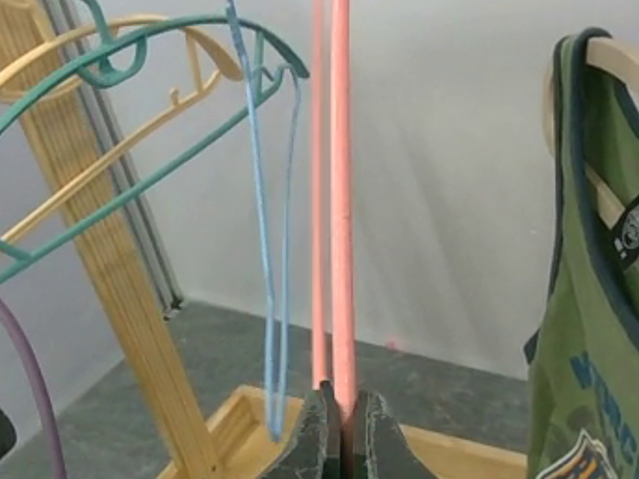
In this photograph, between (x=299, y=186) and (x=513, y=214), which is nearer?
(x=513, y=214)

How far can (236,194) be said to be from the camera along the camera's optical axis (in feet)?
3.251

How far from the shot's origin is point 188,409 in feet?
2.420

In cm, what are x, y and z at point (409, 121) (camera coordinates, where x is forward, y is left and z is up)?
(77.7, -9.6, 12.3)

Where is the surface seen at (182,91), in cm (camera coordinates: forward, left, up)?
(94.2, 17.0, 18.3)

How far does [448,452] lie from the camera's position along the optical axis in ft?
2.340

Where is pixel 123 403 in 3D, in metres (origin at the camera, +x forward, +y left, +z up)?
(0.959, 0.259, -0.219)

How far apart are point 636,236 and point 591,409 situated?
215 mm

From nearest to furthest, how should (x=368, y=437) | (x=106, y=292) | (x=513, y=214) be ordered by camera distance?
(x=368, y=437) → (x=106, y=292) → (x=513, y=214)

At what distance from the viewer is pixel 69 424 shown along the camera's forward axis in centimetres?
94.4

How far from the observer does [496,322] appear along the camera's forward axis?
0.847 m

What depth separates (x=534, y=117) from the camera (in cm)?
69.5

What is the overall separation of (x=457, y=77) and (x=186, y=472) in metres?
0.488

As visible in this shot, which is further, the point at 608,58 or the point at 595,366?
the point at 595,366

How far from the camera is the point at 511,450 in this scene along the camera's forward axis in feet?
2.467

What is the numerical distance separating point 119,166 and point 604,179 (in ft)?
2.536

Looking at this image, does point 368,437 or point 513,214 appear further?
point 513,214

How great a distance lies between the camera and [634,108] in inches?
15.94

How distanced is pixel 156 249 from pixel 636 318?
86.9 centimetres

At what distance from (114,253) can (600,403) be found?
0.413 meters

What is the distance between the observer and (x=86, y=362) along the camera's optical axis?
1.058 metres

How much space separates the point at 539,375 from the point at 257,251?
1.725ft

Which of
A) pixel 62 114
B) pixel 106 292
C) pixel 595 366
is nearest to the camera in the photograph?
pixel 595 366
